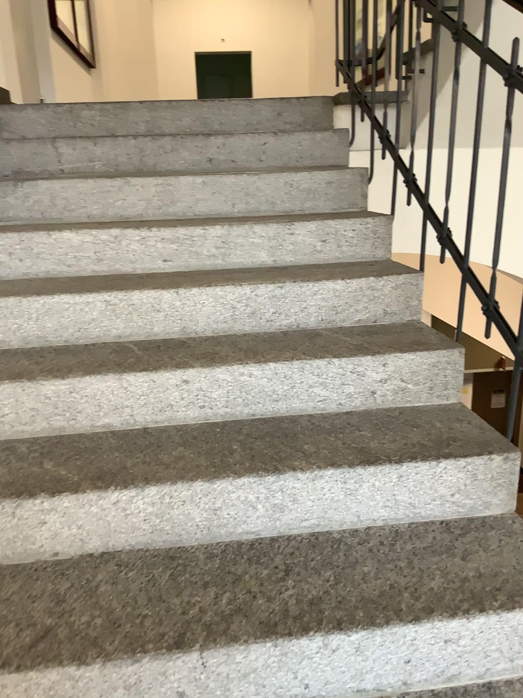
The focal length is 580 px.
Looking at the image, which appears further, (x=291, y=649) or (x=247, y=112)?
(x=247, y=112)

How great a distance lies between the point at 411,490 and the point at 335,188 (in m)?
1.35

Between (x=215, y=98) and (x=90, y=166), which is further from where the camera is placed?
(x=215, y=98)

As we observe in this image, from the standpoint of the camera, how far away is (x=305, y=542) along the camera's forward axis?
3.85 ft

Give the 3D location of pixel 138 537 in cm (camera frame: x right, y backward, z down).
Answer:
(-25, -119, 40)

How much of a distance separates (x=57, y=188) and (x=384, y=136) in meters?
1.22

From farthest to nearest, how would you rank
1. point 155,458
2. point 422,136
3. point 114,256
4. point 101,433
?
1. point 422,136
2. point 114,256
3. point 101,433
4. point 155,458

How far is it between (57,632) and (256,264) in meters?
1.27

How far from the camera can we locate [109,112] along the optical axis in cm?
268

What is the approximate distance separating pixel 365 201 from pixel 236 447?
4.31 feet

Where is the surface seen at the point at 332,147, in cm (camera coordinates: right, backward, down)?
(32, -260, -87)

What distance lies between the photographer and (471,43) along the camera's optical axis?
61.5 inches

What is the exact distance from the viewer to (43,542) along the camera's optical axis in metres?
1.18

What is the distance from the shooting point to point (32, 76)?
3080mm

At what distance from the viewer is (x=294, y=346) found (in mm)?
1649

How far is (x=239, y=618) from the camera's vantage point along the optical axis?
3.47ft

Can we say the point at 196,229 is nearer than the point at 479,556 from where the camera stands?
No

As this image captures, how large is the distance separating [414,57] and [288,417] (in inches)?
72.8

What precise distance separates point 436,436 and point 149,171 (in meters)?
1.59

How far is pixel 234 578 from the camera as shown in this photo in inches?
46.9

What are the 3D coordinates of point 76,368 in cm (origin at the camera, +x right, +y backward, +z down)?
(-49, -153, 7)

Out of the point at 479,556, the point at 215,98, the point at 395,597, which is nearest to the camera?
the point at 395,597

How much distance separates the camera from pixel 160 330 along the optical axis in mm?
1734
